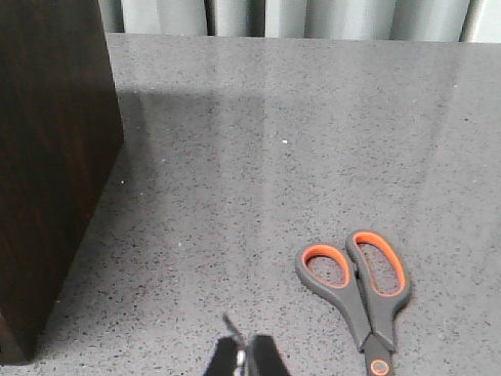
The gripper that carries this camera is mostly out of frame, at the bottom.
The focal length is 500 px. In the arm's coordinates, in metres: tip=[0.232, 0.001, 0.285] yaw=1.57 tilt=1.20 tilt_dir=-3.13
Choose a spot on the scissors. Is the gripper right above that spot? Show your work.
Scissors: at (370, 309)
Going straight down, the gripper lands: below the image
Offset right in the image ≈ 0.074 m
Offset up in the image ≈ 0.147 m
Image right, in the arm's axes = (cos(yaw), sin(yaw)) = (cos(1.57), sin(1.57)) = (0.001, 1.000)
Image up, in the arm's axes = (-sin(yaw), cos(yaw)) = (-1.000, 0.001)
Move = offset right × image right + offset up × image up = 0.074 × (0.001, 1.000) + 0.147 × (-1.000, 0.001) = (-0.147, 0.074) m
Target = tip + move = (0.232, 0.001) + (-0.147, 0.074) = (0.085, 0.075) m
Length of the move = √((-0.147)² + 0.074²) = 0.165 m
Lined up (within 0.02 m)? 0.165 ≥ 0.02, so no
